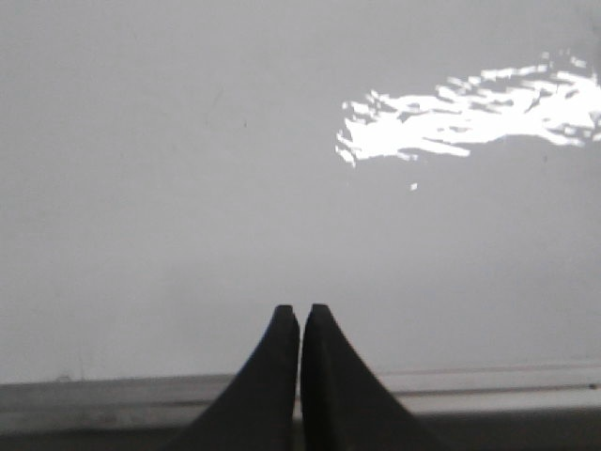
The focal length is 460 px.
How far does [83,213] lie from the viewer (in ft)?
0.725

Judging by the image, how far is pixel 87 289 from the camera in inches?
8.26

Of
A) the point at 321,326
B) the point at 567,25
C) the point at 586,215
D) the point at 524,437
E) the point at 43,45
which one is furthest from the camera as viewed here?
the point at 43,45

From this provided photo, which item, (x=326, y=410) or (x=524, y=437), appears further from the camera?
(x=524, y=437)

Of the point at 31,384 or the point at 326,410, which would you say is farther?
the point at 31,384

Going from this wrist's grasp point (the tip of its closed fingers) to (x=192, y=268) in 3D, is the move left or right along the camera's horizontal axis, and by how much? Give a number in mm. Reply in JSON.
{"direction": "left", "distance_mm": 49}

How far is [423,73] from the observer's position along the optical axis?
22.1 centimetres

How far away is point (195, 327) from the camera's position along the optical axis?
200 mm

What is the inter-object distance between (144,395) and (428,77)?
18.6 cm

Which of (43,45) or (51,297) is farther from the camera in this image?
(43,45)

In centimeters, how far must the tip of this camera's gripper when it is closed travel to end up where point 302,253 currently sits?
8.9

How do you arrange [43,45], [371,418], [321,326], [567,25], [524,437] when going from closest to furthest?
[371,418], [321,326], [524,437], [567,25], [43,45]

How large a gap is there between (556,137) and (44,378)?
0.803ft

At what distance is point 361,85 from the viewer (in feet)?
0.730

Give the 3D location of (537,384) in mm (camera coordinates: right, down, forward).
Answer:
(91, 68, 179)

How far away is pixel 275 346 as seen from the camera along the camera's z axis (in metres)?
0.091

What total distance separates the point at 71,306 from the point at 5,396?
1.66 inches

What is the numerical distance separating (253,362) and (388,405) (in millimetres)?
26

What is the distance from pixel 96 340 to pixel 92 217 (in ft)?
0.185

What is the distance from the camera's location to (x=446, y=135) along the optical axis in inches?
8.32

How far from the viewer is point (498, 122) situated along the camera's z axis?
210 mm

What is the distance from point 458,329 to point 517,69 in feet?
0.400

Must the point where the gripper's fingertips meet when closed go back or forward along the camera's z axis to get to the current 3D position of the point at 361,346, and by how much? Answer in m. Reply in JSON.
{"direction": "forward", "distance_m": 0.075}

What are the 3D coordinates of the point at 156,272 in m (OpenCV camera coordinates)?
(-0.065, 0.029, 0.209)

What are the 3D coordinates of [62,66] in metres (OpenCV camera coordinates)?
(-0.124, -0.073, 0.243)

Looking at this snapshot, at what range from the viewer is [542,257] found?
0.192 meters

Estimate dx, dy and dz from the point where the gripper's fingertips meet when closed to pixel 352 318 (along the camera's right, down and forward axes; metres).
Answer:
(0.022, 0.014, 0.078)
